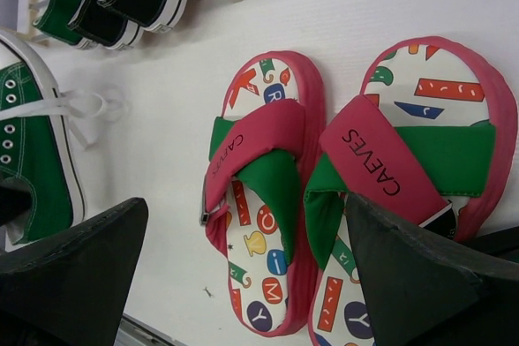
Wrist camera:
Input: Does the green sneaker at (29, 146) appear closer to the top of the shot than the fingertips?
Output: yep
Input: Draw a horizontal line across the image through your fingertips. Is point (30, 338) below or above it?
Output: below
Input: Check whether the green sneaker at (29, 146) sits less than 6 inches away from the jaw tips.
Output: nope
